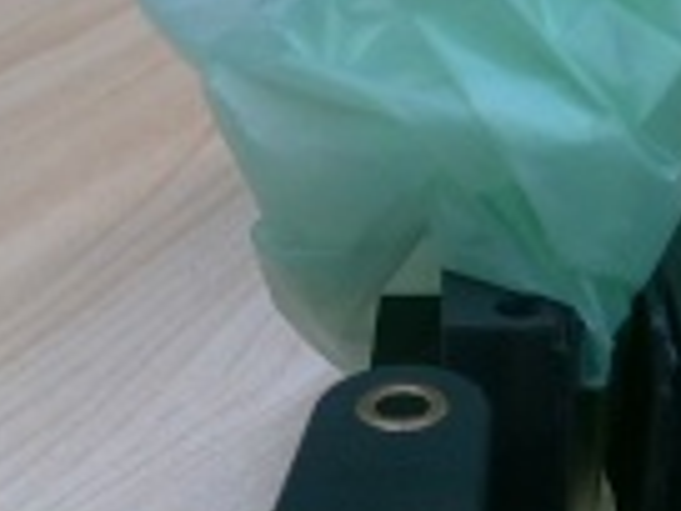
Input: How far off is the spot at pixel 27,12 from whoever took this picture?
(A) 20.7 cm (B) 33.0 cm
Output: B
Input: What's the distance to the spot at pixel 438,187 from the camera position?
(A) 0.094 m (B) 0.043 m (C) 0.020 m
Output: A
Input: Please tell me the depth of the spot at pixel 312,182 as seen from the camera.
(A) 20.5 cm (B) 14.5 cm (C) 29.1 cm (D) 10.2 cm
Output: D
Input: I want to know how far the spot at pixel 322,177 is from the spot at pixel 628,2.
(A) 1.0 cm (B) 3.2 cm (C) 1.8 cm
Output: B
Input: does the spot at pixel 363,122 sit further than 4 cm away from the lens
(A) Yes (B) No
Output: A
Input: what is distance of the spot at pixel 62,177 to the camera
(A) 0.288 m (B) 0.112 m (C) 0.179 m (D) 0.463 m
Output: A
